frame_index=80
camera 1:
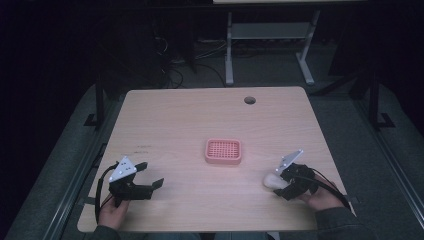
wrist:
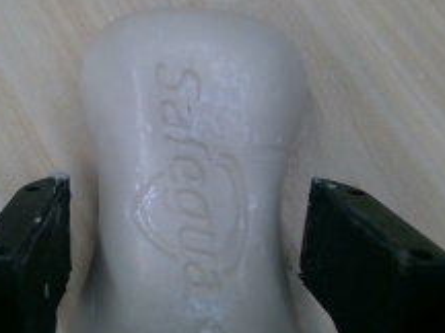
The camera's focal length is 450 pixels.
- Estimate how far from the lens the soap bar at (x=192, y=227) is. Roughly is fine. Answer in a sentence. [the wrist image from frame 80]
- The depth is 9 centimeters.
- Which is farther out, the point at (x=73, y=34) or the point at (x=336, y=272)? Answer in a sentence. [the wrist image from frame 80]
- The point at (x=73, y=34) is the farther one.
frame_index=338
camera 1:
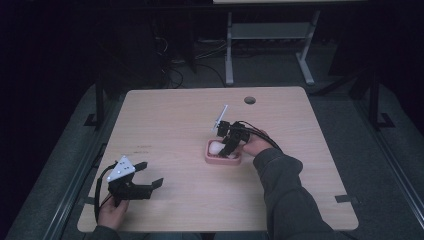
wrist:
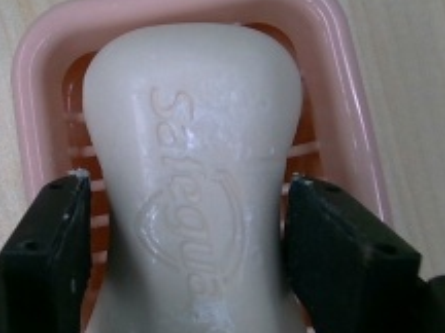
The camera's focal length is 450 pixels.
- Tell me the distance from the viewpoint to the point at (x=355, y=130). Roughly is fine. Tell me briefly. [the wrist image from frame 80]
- 13 centimeters or so.
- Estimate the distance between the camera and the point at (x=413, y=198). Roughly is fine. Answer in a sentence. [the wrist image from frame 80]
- It's 13 centimeters away.
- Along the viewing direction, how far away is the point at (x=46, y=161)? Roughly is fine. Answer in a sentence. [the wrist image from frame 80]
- The camera is 11 centimeters from the point at (x=46, y=161).
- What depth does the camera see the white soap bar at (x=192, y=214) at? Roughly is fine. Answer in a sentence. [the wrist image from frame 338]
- The depth is 8 centimeters.
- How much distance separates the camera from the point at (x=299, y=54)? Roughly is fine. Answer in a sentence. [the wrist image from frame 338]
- It's 12 centimeters away.
